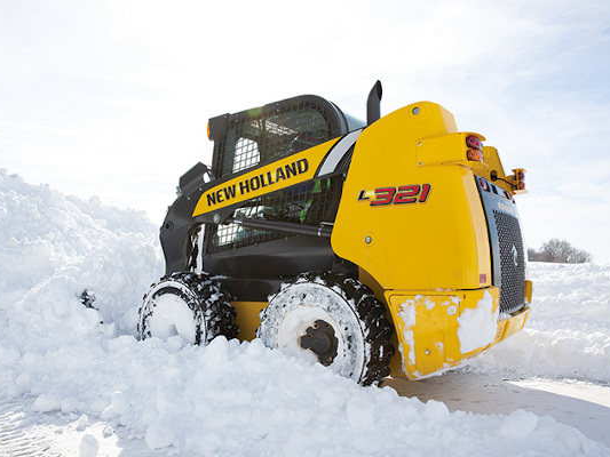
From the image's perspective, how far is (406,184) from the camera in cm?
331

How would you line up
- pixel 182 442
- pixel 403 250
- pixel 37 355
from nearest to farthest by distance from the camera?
pixel 182 442, pixel 403 250, pixel 37 355

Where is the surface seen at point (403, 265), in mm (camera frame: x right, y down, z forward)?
(650, 246, 3240)

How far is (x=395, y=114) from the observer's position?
3.48 m

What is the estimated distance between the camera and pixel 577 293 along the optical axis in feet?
25.8

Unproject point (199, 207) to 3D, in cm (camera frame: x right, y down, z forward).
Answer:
(-102, -20, 469)

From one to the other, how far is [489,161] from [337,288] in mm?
1897

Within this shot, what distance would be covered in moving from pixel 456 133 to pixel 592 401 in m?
2.29

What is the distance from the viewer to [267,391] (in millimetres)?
2968

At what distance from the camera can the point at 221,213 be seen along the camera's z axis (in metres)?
4.51

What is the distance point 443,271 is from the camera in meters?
3.11

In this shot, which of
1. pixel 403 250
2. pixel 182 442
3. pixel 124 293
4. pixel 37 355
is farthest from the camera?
pixel 124 293

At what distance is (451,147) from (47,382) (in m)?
3.50

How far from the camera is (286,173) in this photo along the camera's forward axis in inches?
158

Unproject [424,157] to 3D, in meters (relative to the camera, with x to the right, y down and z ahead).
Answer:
(0.79, -0.48, 3.27)

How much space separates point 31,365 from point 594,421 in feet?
14.0

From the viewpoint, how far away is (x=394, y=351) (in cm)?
343

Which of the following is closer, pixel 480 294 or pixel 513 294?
pixel 480 294

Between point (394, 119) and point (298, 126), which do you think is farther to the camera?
point (298, 126)

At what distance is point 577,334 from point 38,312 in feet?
18.4

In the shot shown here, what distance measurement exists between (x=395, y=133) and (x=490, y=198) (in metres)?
0.84

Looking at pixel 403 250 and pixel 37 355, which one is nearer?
pixel 403 250

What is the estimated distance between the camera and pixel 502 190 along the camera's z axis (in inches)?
158
